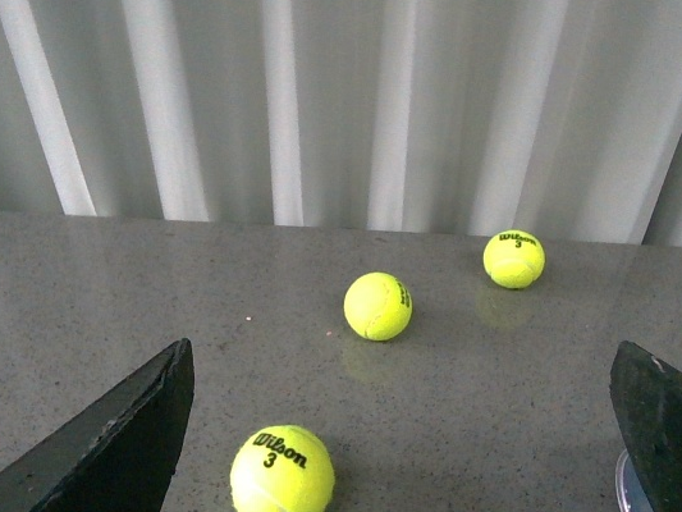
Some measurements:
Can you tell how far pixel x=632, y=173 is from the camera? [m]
Approx. 0.65 metres
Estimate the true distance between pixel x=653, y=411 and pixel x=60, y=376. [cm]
Approx. 49 centimetres
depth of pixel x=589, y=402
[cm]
Approx. 45 centimetres
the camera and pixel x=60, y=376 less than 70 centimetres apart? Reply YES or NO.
YES
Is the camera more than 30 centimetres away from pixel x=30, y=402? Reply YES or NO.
YES
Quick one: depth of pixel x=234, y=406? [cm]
Approx. 43 centimetres
